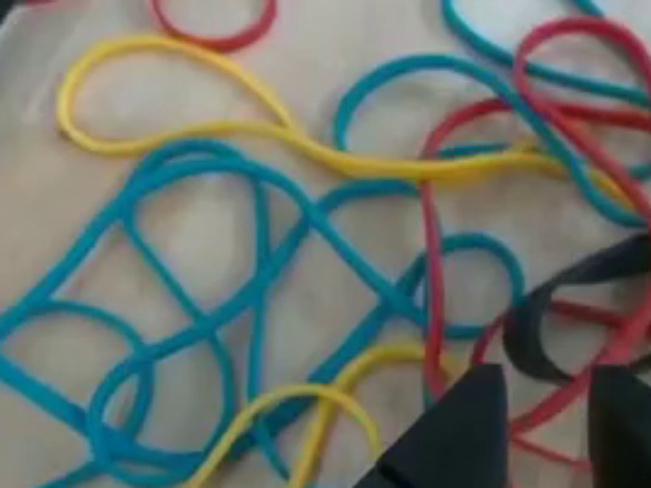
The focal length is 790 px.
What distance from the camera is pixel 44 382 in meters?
0.157

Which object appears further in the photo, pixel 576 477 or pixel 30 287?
pixel 30 287

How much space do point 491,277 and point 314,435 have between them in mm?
45

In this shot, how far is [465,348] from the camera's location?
14.6cm

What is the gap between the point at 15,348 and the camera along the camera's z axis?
161 millimetres

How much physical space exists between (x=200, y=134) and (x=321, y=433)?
0.070m

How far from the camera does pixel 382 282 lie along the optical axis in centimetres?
14.8

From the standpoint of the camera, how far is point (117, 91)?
0.184 metres

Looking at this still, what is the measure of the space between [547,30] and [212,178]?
7.9 cm

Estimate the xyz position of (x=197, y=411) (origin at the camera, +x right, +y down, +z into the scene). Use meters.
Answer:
(-0.022, 0.030, 0.150)

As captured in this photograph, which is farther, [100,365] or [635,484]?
[100,365]

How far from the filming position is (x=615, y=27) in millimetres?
171

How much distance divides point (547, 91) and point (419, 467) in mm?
118

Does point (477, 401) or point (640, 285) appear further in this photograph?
point (640, 285)

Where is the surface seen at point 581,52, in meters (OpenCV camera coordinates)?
(0.057, -0.043, 0.173)

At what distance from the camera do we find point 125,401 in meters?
0.153

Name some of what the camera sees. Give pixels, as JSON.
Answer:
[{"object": "red band", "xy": [436, 326]}]

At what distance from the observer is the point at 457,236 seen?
156 millimetres
